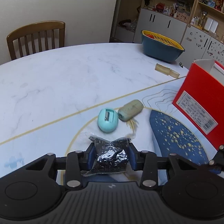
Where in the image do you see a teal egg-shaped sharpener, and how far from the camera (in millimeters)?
(108,120), 185 millimeters

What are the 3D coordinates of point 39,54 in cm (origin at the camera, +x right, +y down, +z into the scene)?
(-23.6, -18.9, 34.1)

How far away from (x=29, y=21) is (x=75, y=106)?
3.156 feet

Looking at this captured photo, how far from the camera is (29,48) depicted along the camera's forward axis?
75.4cm

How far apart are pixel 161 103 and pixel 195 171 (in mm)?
220

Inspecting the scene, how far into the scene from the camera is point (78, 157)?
9.9 centimetres

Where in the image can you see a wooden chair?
[38,28]

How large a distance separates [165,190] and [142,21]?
2.69m

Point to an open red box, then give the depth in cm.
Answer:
[216, 107], 18.2 cm

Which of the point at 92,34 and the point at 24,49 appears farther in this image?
the point at 92,34

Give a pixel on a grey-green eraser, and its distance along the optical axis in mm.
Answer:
(131, 110), 213 mm

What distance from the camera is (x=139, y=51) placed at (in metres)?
0.46

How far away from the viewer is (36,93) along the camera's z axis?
0.741 ft

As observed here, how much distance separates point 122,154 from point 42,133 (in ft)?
0.40

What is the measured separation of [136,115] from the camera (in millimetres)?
228

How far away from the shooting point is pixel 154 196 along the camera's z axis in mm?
49

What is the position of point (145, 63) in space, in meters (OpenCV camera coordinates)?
(0.111, -0.162, 0.394)

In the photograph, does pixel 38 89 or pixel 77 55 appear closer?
pixel 38 89

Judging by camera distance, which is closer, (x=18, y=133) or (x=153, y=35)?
(x=18, y=133)

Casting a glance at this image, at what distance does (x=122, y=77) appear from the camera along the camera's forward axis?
30.5 centimetres

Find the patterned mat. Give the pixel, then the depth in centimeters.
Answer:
(173,131), 21.7 centimeters

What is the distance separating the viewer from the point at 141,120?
0.22 m
